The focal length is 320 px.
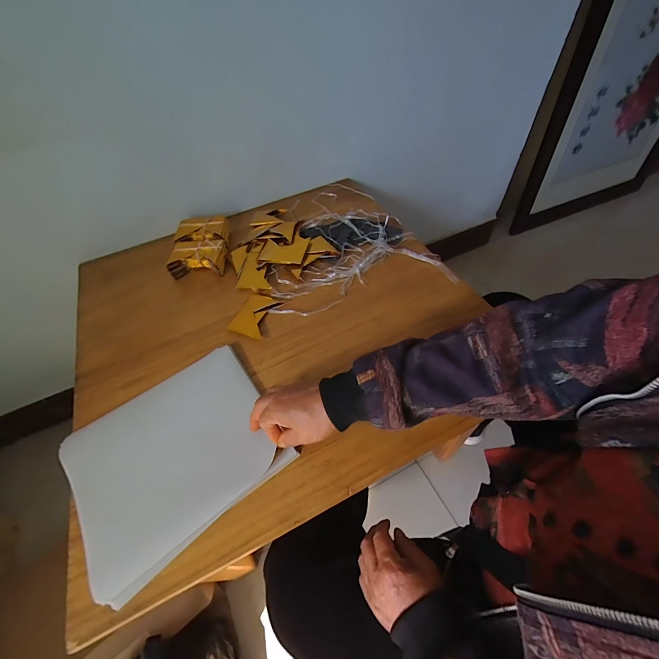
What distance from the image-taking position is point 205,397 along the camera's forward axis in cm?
46.2

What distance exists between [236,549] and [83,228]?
70.3 centimetres

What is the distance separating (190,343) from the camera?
535 millimetres

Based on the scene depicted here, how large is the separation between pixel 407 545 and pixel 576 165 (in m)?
1.522

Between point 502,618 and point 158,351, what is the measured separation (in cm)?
56.7

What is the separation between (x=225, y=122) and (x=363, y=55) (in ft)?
0.835

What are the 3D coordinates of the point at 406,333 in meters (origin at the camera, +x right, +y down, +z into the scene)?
(0.126, 0.006, 0.519)

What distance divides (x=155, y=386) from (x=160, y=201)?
1.471 ft

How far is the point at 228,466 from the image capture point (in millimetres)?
403

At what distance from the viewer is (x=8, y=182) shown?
55.7 centimetres

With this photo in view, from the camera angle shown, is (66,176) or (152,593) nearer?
(152,593)

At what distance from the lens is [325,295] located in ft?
1.909

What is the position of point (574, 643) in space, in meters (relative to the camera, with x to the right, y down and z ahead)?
(0.138, 0.176, 0.178)

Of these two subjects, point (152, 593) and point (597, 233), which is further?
point (597, 233)

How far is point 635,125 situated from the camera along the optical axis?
123.2cm

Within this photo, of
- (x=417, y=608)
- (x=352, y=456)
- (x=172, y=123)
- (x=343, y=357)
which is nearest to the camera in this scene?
(x=417, y=608)

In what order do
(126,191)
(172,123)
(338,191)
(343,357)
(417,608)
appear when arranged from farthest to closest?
(338,191), (126,191), (172,123), (343,357), (417,608)

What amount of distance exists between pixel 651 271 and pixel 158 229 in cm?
236.3

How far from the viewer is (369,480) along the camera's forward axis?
391 millimetres

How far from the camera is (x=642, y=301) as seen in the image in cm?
21.9

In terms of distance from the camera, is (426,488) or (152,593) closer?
(152,593)

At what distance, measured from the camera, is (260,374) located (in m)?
0.492

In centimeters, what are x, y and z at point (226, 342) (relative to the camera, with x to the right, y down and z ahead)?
(-17.4, 2.1, 53.4)
